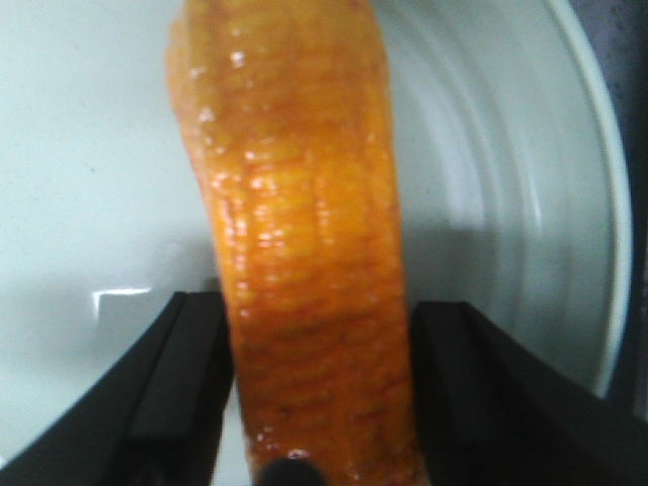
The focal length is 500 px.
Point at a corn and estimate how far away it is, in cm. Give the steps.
Pixel: (277, 81)
Edges: (217, 250), (399, 233)
Apparent size = √((399 - 217)² + (250 - 233)²) = 183 px
Real size ≈ 3.4 cm
Distance from the camera = focal length · real size / apparent size = 500 · 3.4 / 183 = 9.3 cm
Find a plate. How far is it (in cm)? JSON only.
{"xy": [511, 167], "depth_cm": 11.9}
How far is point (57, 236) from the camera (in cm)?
12.3
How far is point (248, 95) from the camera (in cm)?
8.5
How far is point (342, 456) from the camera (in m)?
0.093
